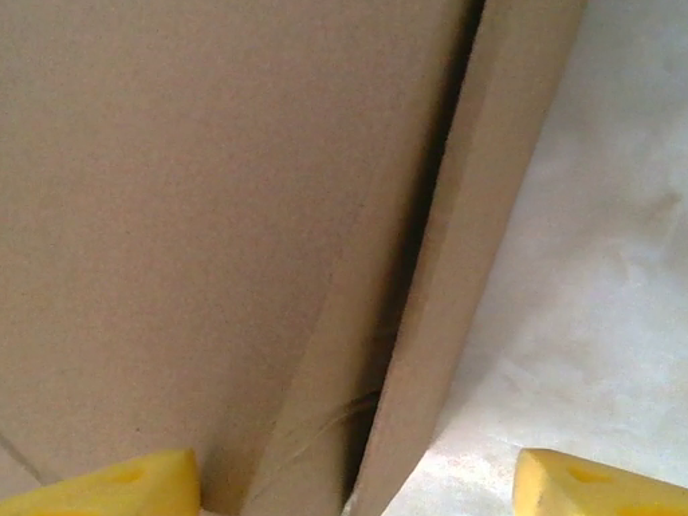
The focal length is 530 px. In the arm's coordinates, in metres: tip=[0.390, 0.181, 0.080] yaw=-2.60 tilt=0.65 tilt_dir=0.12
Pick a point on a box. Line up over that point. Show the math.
Box: at (197, 200)
Spot straight below the gripper: (493, 362)
Gap right in the picture ≈ -0.034 m
Gap up in the picture ≈ 0.047 m
Picture right, in the arm's axes = (cos(yaw), sin(yaw)) = (cos(-2.60), sin(-2.60)) = (-0.857, -0.516)
Picture up, in the arm's axes = (-sin(yaw), cos(yaw)) = (0.516, -0.857)
Move = gap right · picture right + gap up · picture up = -0.034 · (-0.857, -0.516) + 0.047 · (0.516, -0.857) = (0.053, -0.023) m
Target = tip + move = (0.390, 0.181) + (0.053, -0.023) = (0.443, 0.158) m
Length of the move = √(0.053² + (-0.023)²) = 0.058 m
Lined up before the move (within 0.02 m)? 0.058 ≥ 0.02, so no
